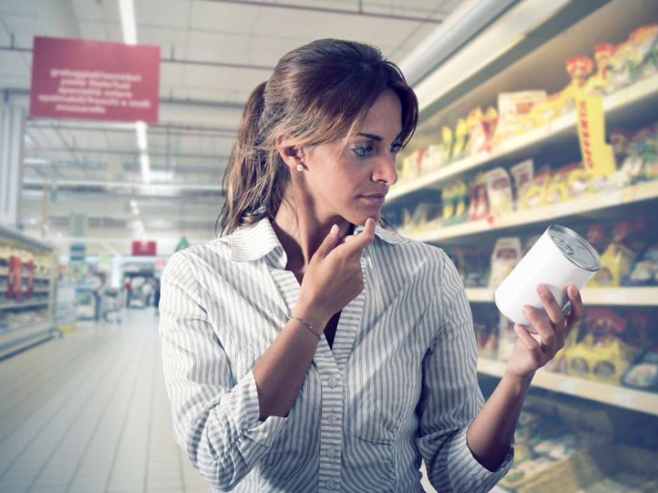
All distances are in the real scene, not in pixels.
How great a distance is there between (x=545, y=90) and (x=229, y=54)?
6262mm

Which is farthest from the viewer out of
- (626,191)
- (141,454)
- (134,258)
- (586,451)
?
(134,258)

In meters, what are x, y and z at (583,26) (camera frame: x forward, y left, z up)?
(1.97, -0.96, 0.83)

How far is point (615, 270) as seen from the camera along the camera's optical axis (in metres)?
1.88

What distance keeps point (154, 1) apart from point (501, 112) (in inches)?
208

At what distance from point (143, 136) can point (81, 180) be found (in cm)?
607

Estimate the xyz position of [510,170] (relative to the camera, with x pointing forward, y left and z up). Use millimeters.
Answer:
(2515, -871, 367)

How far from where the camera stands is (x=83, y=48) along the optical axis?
503 centimetres

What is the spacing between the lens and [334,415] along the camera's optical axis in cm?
94

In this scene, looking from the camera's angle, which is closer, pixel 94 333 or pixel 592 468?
pixel 592 468

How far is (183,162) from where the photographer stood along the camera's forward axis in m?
14.7

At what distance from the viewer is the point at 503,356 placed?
2.40 meters

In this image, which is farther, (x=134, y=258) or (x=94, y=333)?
(x=134, y=258)

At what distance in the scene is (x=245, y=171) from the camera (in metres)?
1.19

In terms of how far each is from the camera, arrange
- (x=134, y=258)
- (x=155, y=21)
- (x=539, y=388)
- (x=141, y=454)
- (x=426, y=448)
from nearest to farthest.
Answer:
(x=426, y=448) < (x=539, y=388) < (x=141, y=454) < (x=155, y=21) < (x=134, y=258)

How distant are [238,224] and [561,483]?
1.64 meters

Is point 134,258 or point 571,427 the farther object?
point 134,258

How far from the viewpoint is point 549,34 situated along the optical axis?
6.71 feet

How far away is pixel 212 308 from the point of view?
3.30 ft

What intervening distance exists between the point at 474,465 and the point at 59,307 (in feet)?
36.6

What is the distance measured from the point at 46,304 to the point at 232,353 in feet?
34.0

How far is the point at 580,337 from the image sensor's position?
210 centimetres

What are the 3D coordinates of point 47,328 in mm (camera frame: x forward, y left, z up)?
(9490, 4992, -1460)
